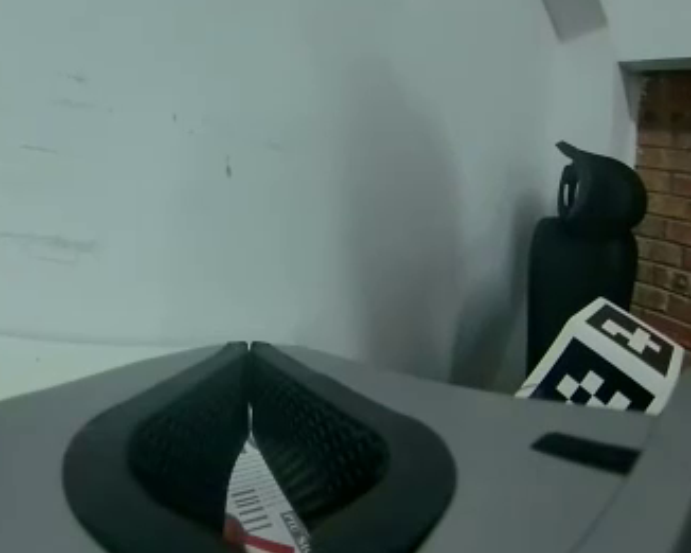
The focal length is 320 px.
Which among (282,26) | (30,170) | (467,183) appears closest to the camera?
(30,170)

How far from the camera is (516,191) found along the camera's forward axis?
2.448 ft

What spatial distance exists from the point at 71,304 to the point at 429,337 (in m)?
0.655

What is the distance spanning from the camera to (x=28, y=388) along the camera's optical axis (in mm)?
249

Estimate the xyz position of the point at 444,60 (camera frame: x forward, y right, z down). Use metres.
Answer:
(0.506, 0.201, -0.369)

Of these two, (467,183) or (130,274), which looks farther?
(467,183)

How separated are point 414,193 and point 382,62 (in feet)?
0.739

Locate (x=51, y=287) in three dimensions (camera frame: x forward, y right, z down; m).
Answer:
(0.300, -0.355, 0.038)

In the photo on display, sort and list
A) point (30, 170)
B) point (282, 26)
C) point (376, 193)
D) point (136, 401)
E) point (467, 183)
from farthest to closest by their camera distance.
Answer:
point (467, 183), point (376, 193), point (282, 26), point (30, 170), point (136, 401)

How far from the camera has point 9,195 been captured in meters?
0.232

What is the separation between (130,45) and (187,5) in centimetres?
9.0

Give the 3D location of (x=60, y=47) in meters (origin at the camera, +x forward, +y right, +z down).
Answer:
(0.199, -0.308, -0.243)

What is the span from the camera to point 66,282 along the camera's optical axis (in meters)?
0.309

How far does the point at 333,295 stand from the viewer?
533 mm

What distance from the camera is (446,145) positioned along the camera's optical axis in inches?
22.30

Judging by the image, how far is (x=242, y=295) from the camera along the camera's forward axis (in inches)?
17.56

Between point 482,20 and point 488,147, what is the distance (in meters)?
0.265

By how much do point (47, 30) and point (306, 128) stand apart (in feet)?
1.180

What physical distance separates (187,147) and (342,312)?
359mm

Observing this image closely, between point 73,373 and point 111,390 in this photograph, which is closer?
point 111,390

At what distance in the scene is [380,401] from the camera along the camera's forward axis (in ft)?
0.279

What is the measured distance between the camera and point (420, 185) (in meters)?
0.558

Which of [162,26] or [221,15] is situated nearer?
[162,26]
